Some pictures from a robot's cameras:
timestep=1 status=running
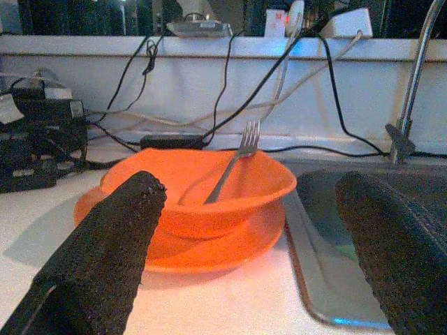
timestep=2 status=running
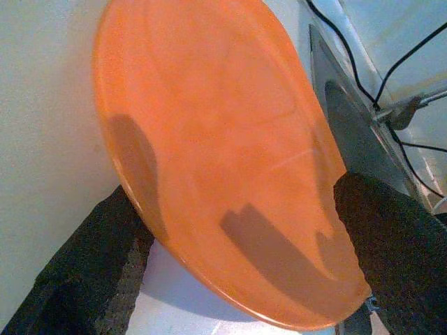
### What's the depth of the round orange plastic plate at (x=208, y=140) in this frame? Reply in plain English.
From the viewpoint of this photo, the round orange plastic plate at (x=208, y=140) is 12.8 cm away.

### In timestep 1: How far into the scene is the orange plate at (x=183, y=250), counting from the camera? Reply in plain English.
Measured from the camera, the orange plate at (x=183, y=250) is 25.7 cm away.

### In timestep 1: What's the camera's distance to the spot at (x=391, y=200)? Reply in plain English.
Measured from the camera, the spot at (x=391, y=200) is 7.6 cm away.

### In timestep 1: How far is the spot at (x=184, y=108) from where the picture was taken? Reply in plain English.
From the lens, the spot at (x=184, y=108) is about 63.6 cm away.

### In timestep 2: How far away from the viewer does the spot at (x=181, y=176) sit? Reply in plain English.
Judging by eye, the spot at (x=181, y=176) is 10.4 cm from the camera.

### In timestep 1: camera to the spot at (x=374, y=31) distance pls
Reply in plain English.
From the lens, the spot at (x=374, y=31) is about 60.6 cm away.

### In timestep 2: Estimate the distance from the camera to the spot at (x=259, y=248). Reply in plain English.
In camera coordinates, the spot at (x=259, y=248) has a depth of 12.6 cm.

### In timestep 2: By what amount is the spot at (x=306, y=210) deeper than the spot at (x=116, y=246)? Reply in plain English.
With the spot at (x=116, y=246) set to zero depth, the spot at (x=306, y=210) sits at 10.6 cm.

